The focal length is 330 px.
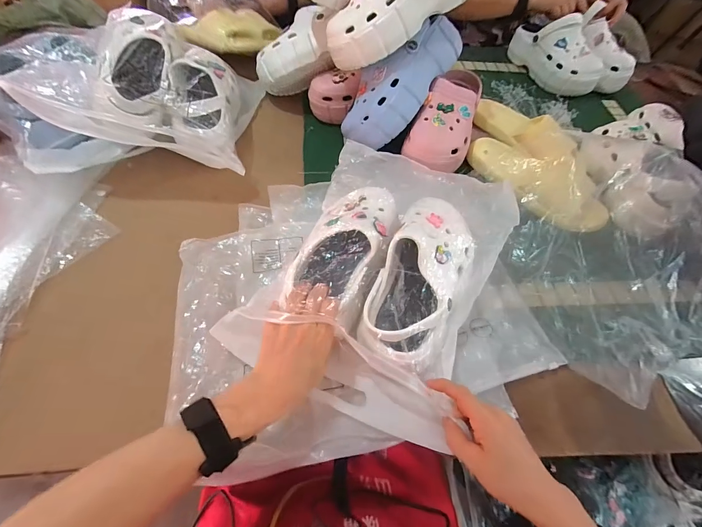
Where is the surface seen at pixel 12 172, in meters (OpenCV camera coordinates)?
(-0.545, -0.147, 0.524)

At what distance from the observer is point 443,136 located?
56.7 centimetres

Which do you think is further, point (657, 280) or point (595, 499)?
point (595, 499)

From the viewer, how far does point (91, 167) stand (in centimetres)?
54.5

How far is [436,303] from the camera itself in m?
0.358

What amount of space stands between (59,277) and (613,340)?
74.7cm

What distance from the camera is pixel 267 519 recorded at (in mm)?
449

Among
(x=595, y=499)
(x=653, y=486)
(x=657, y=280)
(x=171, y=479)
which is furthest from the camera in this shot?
(x=653, y=486)

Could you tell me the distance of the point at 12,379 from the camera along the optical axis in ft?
1.270

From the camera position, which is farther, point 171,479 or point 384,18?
point 384,18

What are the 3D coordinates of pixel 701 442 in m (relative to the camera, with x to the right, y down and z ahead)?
(0.460, 0.234, 0.426)

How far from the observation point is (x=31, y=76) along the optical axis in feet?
1.441

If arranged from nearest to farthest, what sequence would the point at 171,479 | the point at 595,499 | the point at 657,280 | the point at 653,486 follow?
the point at 171,479 → the point at 657,280 → the point at 595,499 → the point at 653,486

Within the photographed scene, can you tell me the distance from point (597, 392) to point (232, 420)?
0.458m

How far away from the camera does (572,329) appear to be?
0.446m

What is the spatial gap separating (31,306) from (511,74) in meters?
1.113

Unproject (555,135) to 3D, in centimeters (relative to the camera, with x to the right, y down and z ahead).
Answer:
(39.5, -24.7, 62.7)

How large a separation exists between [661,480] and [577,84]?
857mm

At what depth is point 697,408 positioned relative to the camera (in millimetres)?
449

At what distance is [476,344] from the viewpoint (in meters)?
0.431

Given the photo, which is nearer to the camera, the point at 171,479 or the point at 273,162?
the point at 171,479

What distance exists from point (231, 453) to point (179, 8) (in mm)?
954

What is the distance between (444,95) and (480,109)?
0.220 meters
